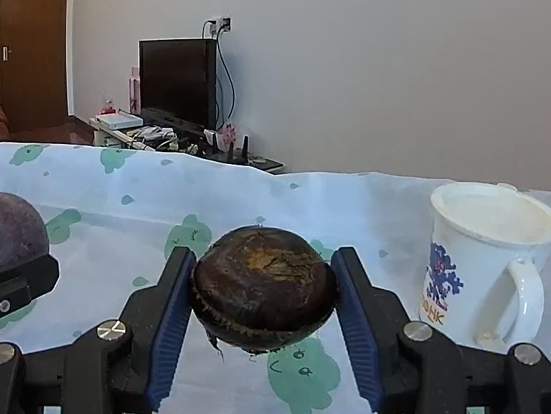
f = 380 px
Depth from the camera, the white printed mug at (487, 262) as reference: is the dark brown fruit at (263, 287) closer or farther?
Closer.
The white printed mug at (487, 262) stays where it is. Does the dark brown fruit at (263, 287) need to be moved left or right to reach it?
Right.
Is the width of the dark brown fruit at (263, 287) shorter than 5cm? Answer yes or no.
Yes.
